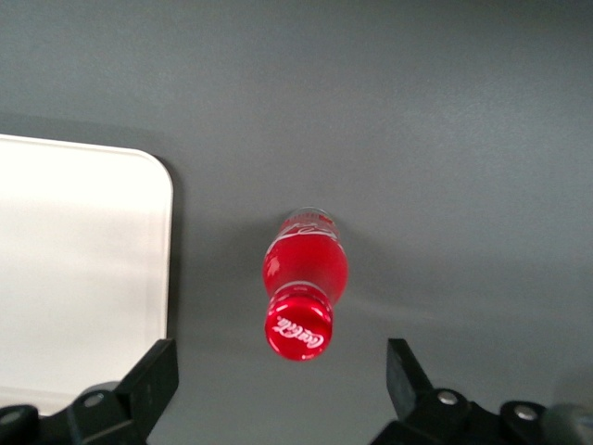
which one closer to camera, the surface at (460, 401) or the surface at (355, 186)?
the surface at (460, 401)
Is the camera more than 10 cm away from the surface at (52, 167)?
yes
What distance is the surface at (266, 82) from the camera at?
approx. 29.7 cm
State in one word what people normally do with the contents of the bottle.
Drinking
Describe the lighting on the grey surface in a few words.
Dim and soft, with faint shadows
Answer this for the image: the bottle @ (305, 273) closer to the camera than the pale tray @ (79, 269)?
yes
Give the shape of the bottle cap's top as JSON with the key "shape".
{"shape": "round"}
